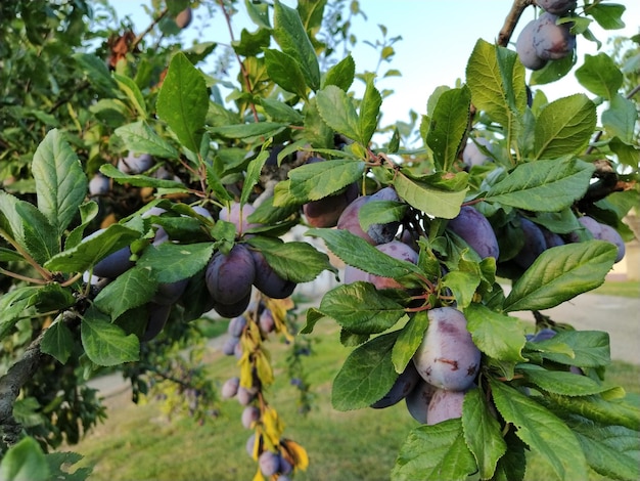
Relative to the camera, is the point at (290, 261) nearer than the cluster of plums at pixel (438, 370)? Yes or no? No.
How far does the green leaf at pixel (561, 275) lie from the point of view of this shot (millimetres)? Use a full sentence. The depth of the green leaf at pixel (561, 275) is 431 millimetres.
The ripe purple plum at pixel (448, 351): less than 200 millimetres from camera? Yes or no? No.
